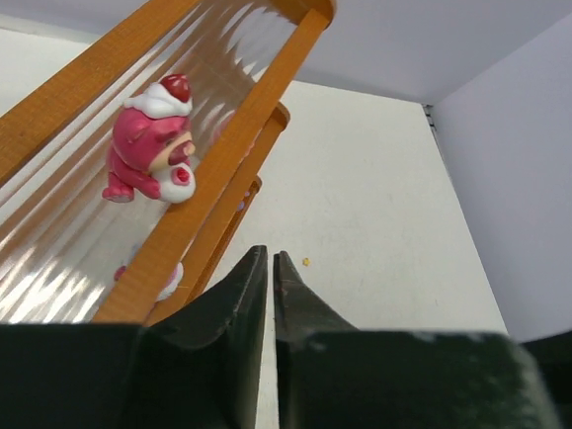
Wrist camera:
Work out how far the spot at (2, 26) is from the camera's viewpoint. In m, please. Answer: 0.490 m or so.
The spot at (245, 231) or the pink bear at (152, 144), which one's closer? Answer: The nearer one is the pink bear at (152, 144).
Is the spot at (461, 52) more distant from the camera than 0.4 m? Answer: yes
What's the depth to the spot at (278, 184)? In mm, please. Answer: Roughly 637 mm from the viewpoint.
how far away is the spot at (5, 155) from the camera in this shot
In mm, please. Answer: Around 170 mm.
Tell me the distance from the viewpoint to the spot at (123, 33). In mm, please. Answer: That's 226 mm.
